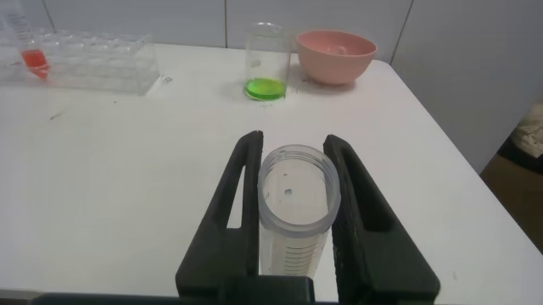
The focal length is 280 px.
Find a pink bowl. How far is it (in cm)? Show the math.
Location: (321, 55)
Edges: (299, 57), (372, 57)
Size in pixels = 372 − 299 = 73 px
Physical size ≈ 12.7 cm
Distance from the camera = focal length × physical size / size in pixels = 280 × 12.7 / 73 = 48.7 cm
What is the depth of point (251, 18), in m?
0.611
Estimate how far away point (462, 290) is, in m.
0.231
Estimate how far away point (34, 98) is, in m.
0.427
